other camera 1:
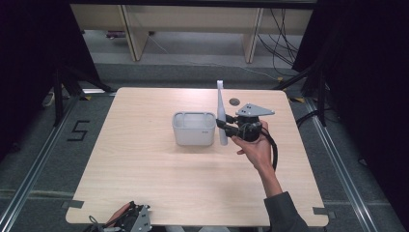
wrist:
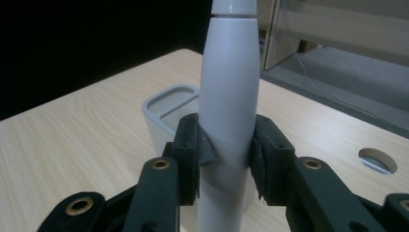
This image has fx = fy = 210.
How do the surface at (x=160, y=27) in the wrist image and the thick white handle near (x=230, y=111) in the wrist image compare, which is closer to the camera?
The nearer one is the thick white handle near (x=230, y=111) in the wrist image.

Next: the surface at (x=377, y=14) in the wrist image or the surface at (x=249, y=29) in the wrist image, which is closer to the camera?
The nearer one is the surface at (x=249, y=29) in the wrist image.

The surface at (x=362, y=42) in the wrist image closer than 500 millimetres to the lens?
no

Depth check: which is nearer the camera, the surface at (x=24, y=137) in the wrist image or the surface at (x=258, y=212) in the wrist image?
Should be the surface at (x=258, y=212) in the wrist image.

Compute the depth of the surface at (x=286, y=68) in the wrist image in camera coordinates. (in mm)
The camera is 1768 millimetres from the surface at (x=286, y=68) in the wrist image.

